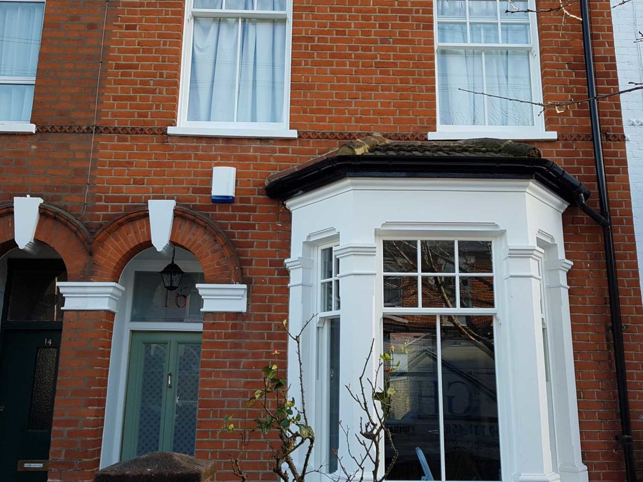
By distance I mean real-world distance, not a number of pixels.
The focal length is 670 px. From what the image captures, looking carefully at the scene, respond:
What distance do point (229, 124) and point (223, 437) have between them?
2.97 m

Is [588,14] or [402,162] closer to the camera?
[402,162]

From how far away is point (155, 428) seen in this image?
267 inches

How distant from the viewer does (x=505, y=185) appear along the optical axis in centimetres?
553

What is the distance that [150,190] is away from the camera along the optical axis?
6.31 metres

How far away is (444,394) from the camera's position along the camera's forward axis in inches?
211

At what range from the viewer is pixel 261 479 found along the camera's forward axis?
5.73 m

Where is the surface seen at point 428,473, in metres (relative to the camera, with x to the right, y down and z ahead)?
(0.84, 1.80, 5.22)

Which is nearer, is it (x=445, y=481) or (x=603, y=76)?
(x=445, y=481)

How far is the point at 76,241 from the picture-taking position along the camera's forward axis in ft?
20.3

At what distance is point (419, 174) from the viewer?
216 inches

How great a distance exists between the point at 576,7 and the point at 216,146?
13.0ft

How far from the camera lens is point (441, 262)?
549 centimetres

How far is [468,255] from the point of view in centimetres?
552

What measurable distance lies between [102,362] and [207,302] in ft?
3.47

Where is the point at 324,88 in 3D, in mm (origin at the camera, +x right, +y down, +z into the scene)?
(32, -1517, 6547)

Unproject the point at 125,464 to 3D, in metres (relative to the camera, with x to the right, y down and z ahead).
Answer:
(-0.99, 1.12, 3.42)

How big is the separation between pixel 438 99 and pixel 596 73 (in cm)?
160

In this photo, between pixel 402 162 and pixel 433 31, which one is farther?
pixel 433 31

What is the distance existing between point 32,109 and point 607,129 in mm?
5647

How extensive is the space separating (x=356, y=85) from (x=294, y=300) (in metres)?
2.24
